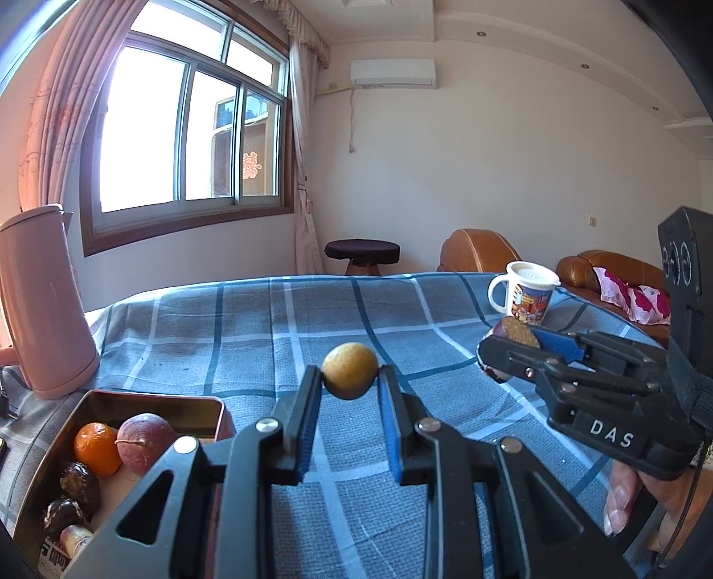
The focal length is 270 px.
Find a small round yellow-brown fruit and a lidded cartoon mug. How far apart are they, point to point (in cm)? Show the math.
Small round yellow-brown fruit: pixel (350, 370), depth ≈ 11.3 cm
Lidded cartoon mug: pixel (526, 295), depth ≈ 37.0 cm
Gap in the image plane ≈ 28.7 cm
Depth gap = 37.0 - 11.3 = 25.7 cm
Straight-line distance = √(gap in the image plane² + depth gap²) = √(28.7² + 25.7²) = 38.5 cm
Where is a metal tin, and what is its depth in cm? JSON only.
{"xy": [195, 408], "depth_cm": 17.7}
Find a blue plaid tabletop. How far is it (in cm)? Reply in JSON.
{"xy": [250, 321], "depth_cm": 35.8}
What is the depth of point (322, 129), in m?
2.239
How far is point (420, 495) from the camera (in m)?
0.152
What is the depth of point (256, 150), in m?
1.830
